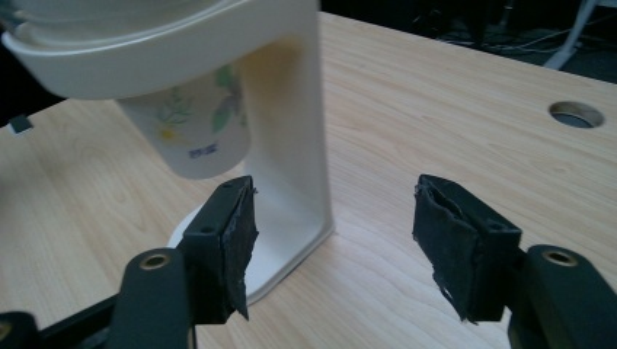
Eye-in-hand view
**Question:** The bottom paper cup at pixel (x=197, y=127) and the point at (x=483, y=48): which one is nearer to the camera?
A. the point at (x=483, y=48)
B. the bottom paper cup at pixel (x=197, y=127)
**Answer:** B

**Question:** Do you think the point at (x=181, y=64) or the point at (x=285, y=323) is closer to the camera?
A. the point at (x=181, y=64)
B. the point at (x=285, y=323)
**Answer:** A

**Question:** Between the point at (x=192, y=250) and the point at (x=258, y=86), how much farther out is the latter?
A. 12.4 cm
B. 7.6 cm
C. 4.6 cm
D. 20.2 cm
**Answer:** A

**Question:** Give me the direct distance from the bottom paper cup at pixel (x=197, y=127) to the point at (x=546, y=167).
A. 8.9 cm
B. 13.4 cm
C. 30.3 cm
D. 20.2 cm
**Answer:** C

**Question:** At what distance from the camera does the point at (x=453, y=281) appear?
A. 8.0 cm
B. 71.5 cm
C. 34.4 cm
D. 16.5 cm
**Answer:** A

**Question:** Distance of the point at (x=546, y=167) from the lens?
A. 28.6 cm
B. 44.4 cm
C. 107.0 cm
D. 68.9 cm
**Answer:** A

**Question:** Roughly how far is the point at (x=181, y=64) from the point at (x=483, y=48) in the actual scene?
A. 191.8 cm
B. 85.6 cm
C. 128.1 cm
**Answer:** A

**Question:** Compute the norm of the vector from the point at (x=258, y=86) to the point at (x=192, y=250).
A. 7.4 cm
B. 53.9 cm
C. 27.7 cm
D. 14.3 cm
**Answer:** D

